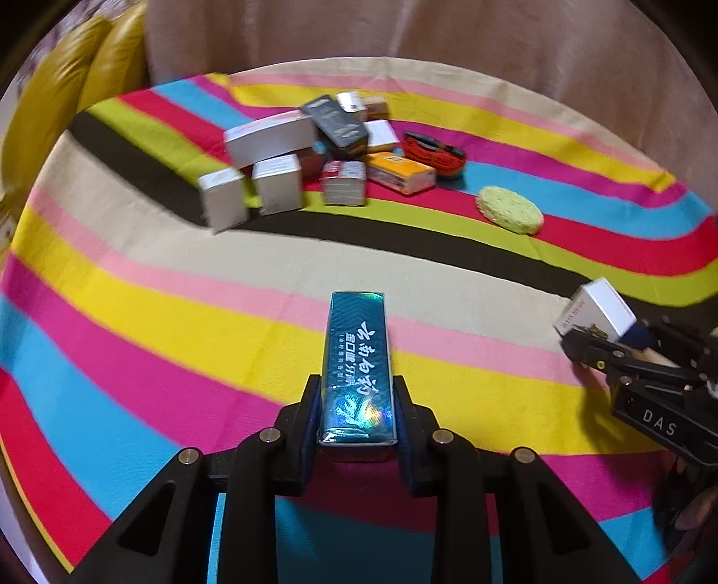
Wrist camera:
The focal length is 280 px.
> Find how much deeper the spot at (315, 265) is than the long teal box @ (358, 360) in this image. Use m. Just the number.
0.057
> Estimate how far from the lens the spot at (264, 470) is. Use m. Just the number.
0.061
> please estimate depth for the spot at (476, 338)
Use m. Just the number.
0.136
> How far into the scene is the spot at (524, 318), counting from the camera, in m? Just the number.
0.145
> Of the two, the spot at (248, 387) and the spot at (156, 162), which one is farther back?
spot at (156, 162)
